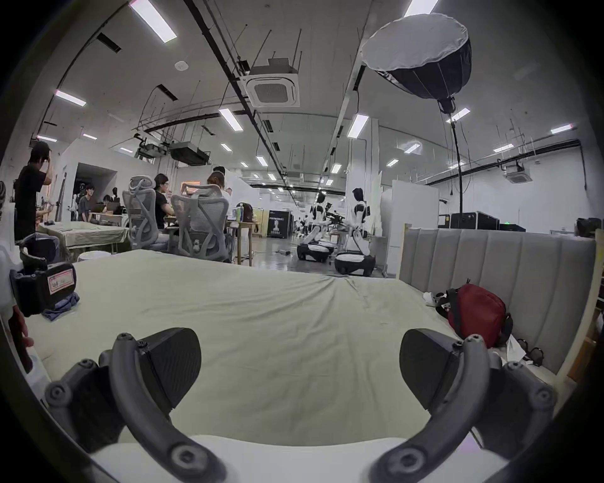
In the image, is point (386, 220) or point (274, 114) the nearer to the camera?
point (386, 220)

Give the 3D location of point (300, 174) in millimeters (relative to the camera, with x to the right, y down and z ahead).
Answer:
(-58, -3216, 8126)

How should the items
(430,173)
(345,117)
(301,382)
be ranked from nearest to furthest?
(301,382) → (345,117) → (430,173)

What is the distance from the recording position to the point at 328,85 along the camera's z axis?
3875 millimetres

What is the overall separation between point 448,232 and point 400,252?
445 mm

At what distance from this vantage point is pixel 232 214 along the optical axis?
209.9 centimetres

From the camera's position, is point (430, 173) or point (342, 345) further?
point (430, 173)

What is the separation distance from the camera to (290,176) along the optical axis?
8.200 meters

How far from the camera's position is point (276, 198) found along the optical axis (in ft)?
26.416

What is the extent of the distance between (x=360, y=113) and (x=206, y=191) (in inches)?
149.94

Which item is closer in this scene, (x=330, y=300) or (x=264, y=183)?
(x=330, y=300)

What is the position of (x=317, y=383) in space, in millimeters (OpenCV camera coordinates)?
(28, 267, 268)

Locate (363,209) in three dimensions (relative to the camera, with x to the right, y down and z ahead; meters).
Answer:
(1.027, -0.537, 2.876)

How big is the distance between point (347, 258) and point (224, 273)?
243.6cm

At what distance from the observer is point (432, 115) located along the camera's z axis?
395.4 centimetres

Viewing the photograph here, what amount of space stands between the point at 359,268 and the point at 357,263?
9.4 cm

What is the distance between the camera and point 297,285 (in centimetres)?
85.5

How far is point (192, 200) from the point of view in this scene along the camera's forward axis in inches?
44.70

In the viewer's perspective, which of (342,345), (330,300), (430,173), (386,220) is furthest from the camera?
(430,173)

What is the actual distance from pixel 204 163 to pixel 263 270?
745.6 centimetres

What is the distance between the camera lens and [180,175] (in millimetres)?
6295

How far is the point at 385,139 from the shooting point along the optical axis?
586.9 cm

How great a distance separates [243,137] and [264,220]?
12.300 ft
